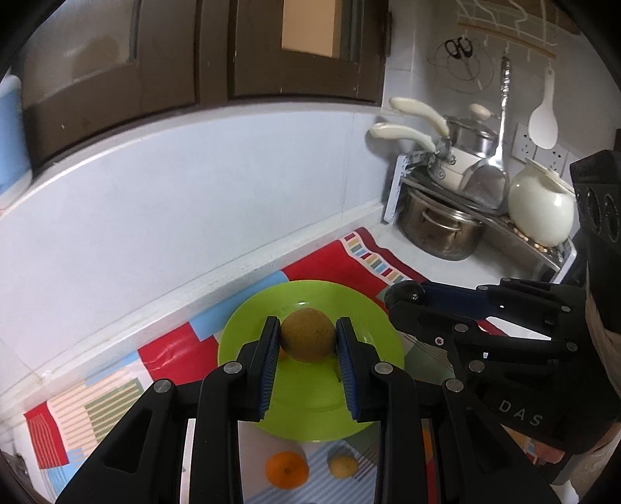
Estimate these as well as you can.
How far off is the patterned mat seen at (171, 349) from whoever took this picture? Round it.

25 cm

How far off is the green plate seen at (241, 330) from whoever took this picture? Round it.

28 cm

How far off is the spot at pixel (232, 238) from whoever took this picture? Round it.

29 cm

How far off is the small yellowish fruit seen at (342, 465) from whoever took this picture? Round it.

16 cm

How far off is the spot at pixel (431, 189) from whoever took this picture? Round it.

39 cm

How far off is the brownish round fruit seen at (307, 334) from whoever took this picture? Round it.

10 cm

